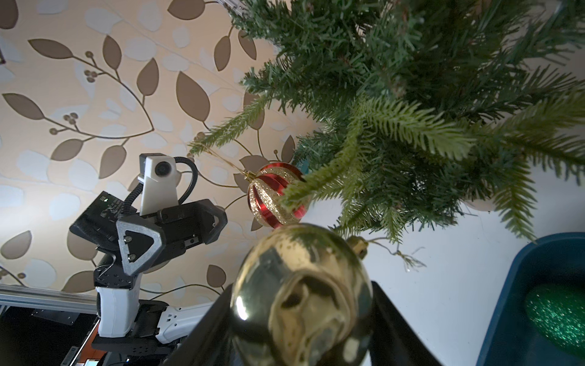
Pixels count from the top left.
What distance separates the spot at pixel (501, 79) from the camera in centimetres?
16.7

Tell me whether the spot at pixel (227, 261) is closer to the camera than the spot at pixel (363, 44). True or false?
False

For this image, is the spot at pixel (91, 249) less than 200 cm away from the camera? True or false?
True

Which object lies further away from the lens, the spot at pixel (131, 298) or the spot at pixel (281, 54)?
spot at pixel (131, 298)

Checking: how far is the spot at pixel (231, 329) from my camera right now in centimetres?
7.2

